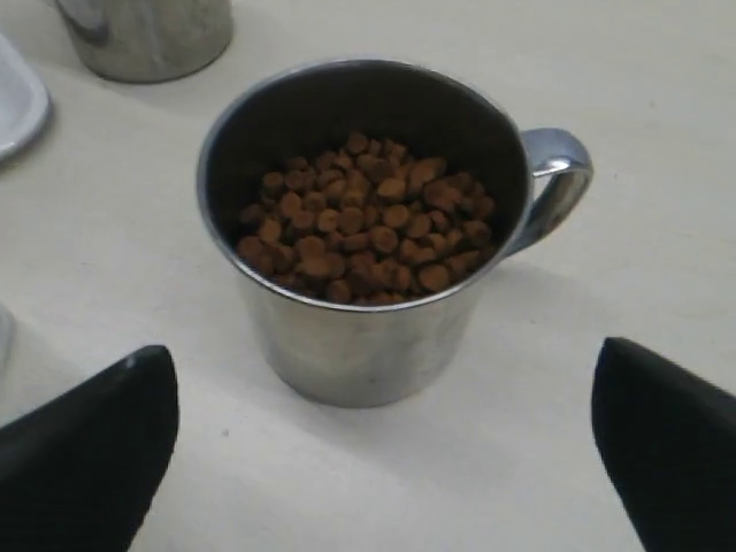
Q1. At what distance from the camera does the spot at (409, 282) appear?
(A) 11.9 in
(B) 6.2 in
(C) 3.2 in
A1. B

Q2. What is the depth value of the spot at (450, 53)?
(A) 22.8 in
(B) 45.2 in
(C) 89.5 in
(D) 11.5 in
A2. D

Q3. please estimate depth for the spot at (214, 273)
(A) 8.4 in
(B) 40.3 in
(C) 18.4 in
A3. A

Q4. is the spot at (699, 358) further away than 10 in from cam
(A) No
(B) Yes
A4. A

Q5. Is distance camera to the spot at (268, 489) smaller than 3.3 in?
(A) Yes
(B) No
A5. B

Q6. what is distance of the spot at (596, 335) to the camera
(A) 4.4 in
(B) 8.0 in
(C) 2.4 in
A6. B

